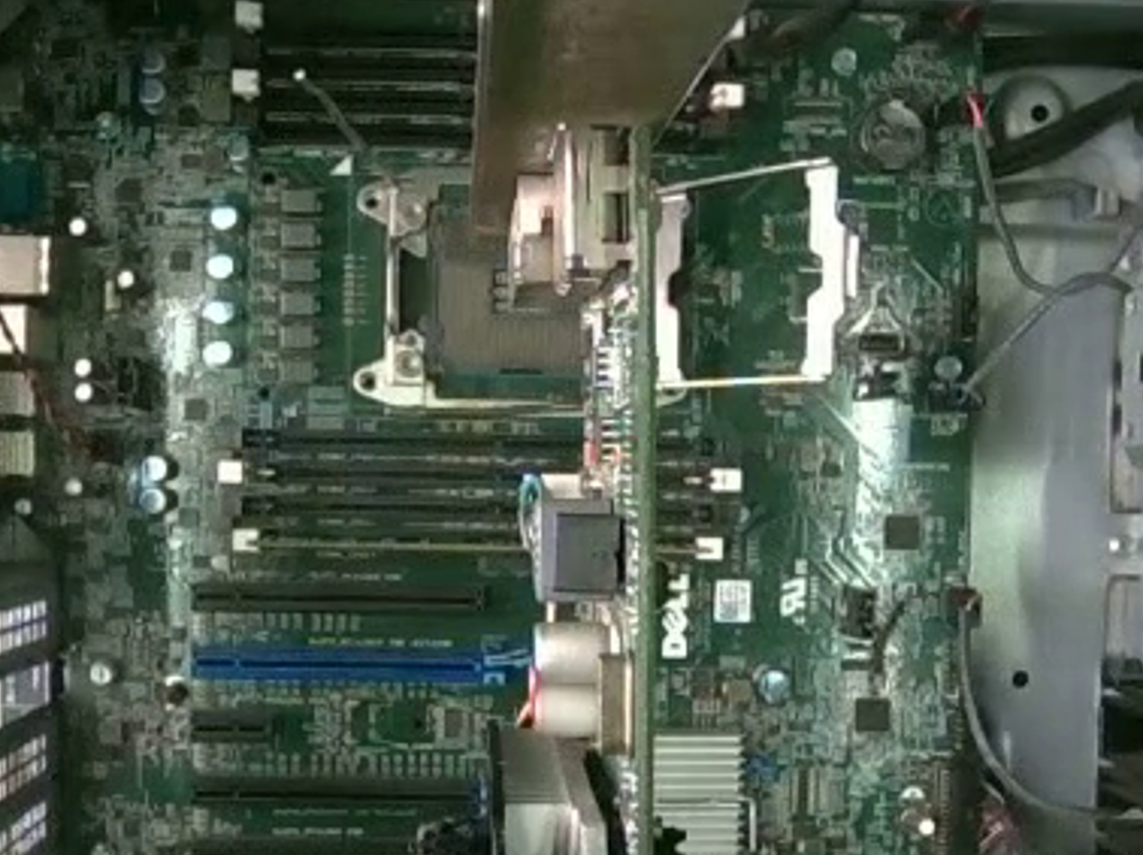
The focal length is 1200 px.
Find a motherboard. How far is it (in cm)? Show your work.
Location: (282, 406)
Opposite edges: (2, 500), (967, 482)
Span in the image = sqrt((967 - 2)^2 + (500 - 482)^2) = 965 px
Actual span: about 30.0 cm
Depth = focal length * actual span / span in the image = 1200 * 30.0 / 965 = 37.3 cm
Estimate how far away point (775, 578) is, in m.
0.375
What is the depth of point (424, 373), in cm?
36.8
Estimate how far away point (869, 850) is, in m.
0.379
